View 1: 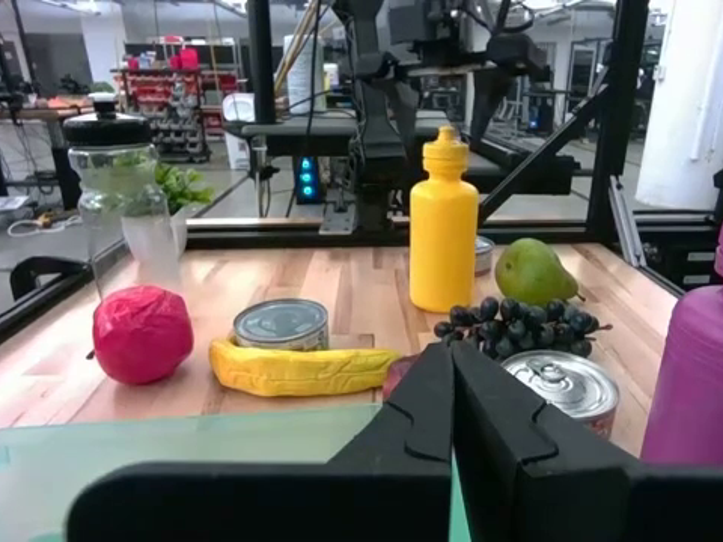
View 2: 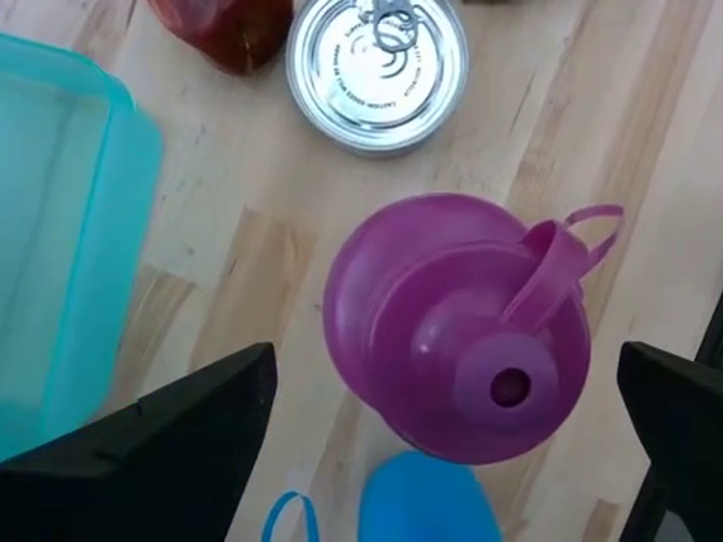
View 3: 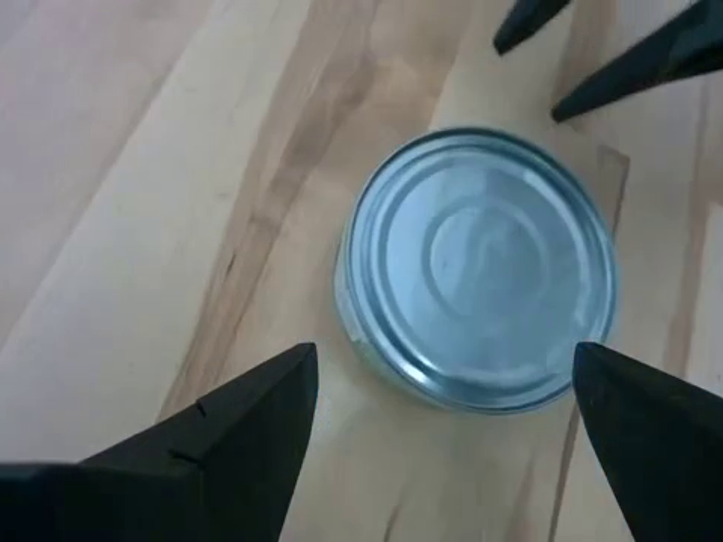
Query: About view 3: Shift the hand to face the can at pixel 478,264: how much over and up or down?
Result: Needs 0.010 metres right and 0.012 metres up to point at the can at pixel 478,264.
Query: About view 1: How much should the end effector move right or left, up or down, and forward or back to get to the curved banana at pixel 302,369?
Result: Head 0.094 metres left, 0.145 metres down and 0.239 metres forward.
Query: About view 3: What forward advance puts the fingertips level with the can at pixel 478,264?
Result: Close to 0.033 metres.
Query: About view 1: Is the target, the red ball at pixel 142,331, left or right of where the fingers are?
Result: The red ball at pixel 142,331? left.
